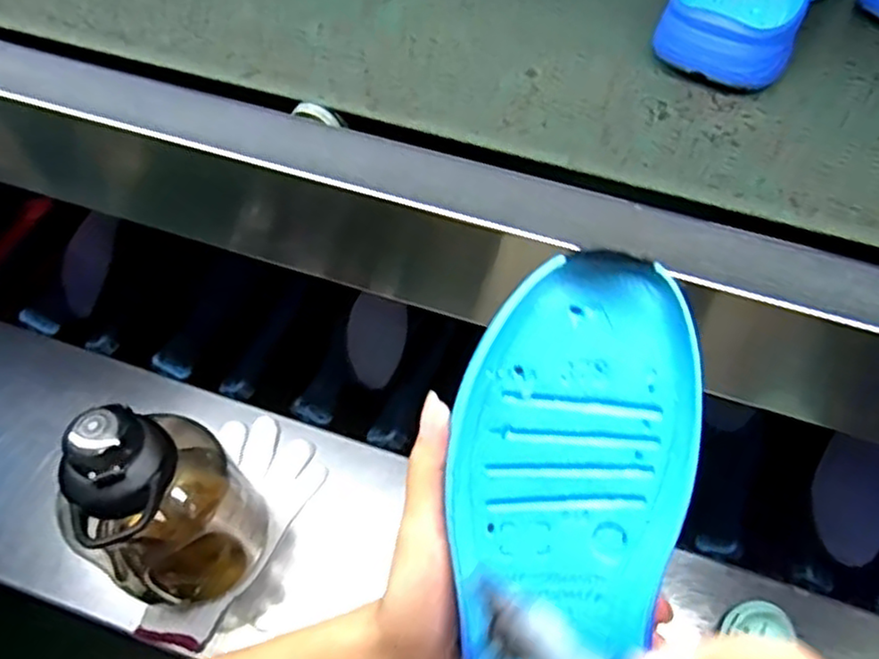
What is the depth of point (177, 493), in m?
0.52
